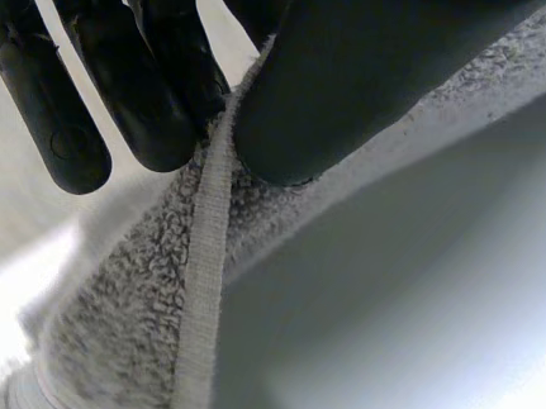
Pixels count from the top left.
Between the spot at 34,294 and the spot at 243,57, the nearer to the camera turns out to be the spot at 34,294.
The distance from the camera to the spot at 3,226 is 582 mm.
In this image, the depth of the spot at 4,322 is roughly 472 mm.
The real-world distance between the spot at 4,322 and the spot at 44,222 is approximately 166 mm.
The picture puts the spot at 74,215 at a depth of 624 mm.
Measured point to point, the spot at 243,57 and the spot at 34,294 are 416 mm apart.
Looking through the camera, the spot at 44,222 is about 607 mm away.
